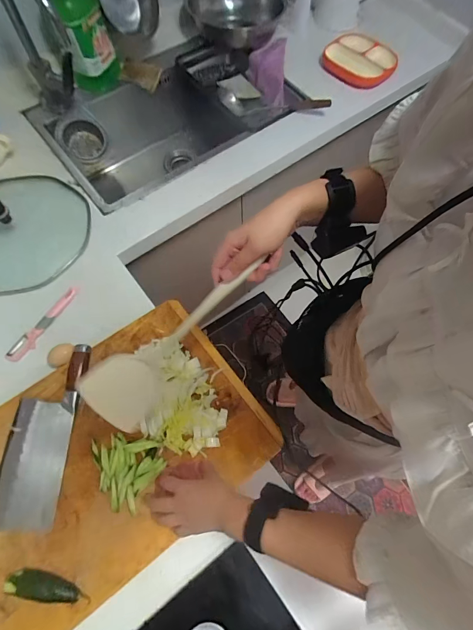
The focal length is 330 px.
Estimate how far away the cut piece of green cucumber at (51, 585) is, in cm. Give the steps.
Edge pixels: (5, 580), (88, 597)
Real size ≈ 12.5 cm
Size in pixels = √((88 − 5)² + (597 − 580)²) = 85 px
Depth = focal length × real size / size in pixels = 330 × 12.5 / 85 = 48.5 cm
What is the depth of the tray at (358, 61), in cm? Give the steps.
Edge pixels: (326, 45), (390, 77)
Real size ≈ 20.1 cm
Size in pixels = √((390 − 326)² + (77 − 45)²) = 72 px
Depth = focal length × real size / size in pixels = 330 × 20.1 / 72 = 92.1 cm
